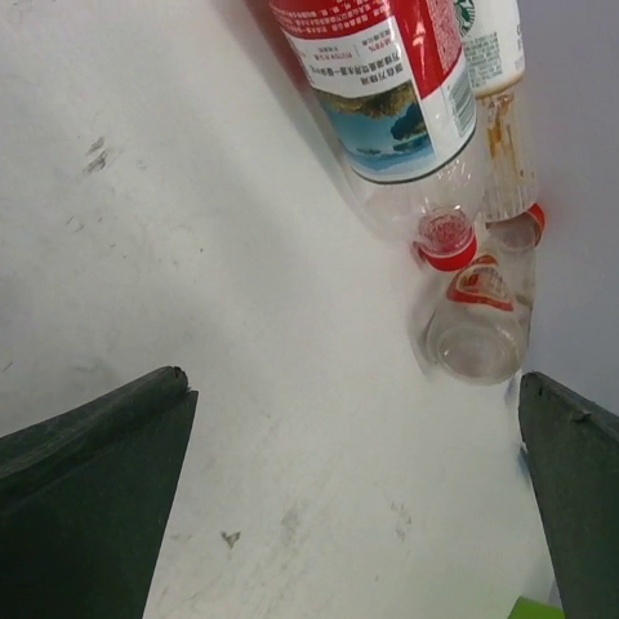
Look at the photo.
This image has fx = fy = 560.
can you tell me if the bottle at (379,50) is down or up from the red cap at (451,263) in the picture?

up

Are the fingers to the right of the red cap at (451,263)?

no

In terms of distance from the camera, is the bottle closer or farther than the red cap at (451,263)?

closer

